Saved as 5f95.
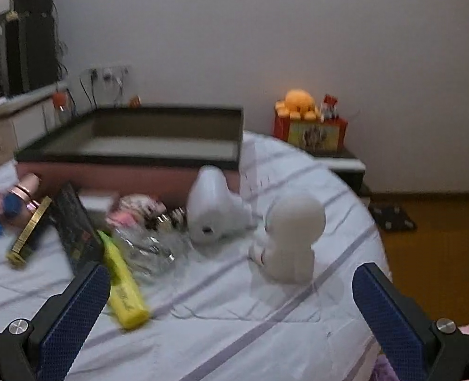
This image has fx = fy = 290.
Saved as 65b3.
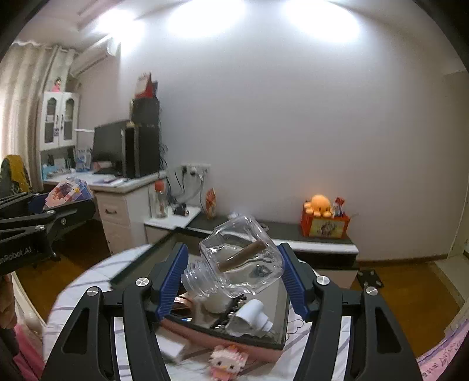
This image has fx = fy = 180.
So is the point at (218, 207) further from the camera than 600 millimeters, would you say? Yes
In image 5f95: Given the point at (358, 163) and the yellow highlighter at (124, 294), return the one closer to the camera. The yellow highlighter at (124, 294)
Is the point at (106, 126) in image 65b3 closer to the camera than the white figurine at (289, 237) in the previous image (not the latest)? No
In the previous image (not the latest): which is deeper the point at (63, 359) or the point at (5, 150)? The point at (5, 150)
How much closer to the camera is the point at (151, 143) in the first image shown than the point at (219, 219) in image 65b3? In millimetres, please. 872 millimeters
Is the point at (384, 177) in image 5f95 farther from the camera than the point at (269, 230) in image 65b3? Yes
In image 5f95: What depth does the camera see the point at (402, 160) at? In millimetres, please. 1583 millimeters
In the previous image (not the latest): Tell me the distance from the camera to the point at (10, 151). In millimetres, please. 891 millimeters
